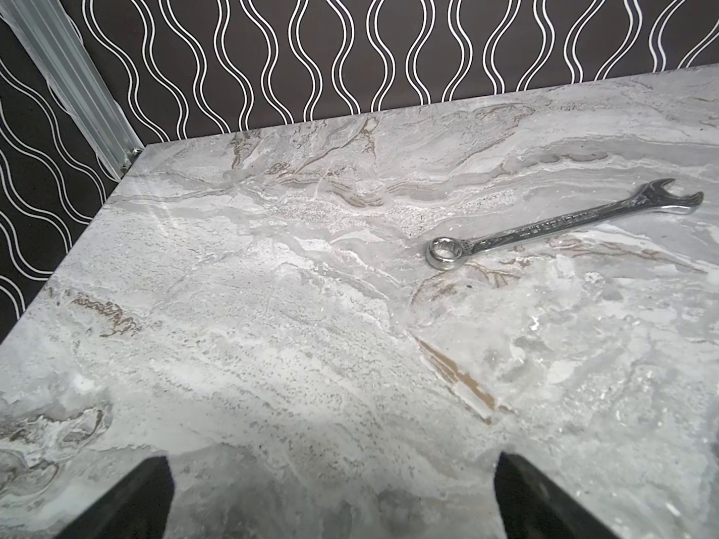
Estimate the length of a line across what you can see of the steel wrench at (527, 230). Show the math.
Real span: about 17.1 cm
Edge pixels: (425, 255), (677, 195)
Apparent span = sqrt((677 - 425)^2 + (255 - 195)^2) = 259 px
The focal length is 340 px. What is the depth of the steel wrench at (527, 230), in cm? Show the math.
Distance from the camera = focal length * real span / apparent span = 340 * 17.1 / 259 = 22.4 cm
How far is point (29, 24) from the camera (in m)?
0.330
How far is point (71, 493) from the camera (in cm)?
16.0
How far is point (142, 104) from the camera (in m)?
0.409
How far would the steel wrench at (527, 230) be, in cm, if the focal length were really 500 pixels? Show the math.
Distance from the camera = focal length * real span / apparent span = 500 * 17.1 / 259 = 33.0 cm
